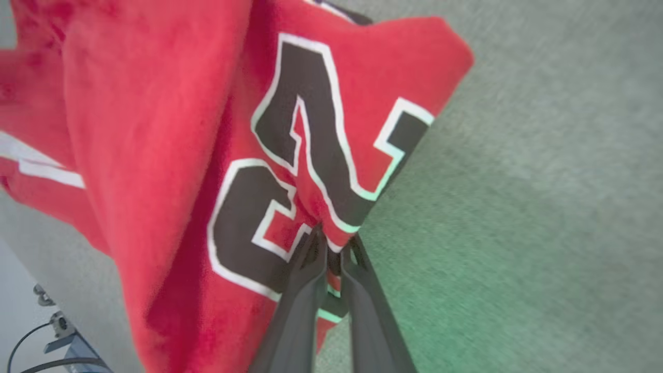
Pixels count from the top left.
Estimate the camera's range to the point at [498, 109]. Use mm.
98mm

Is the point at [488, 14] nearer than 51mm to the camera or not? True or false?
False

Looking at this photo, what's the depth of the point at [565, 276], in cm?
9.5cm

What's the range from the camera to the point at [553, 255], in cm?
9.5cm

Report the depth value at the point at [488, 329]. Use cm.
10.0cm

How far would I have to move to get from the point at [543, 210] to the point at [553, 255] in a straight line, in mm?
18mm

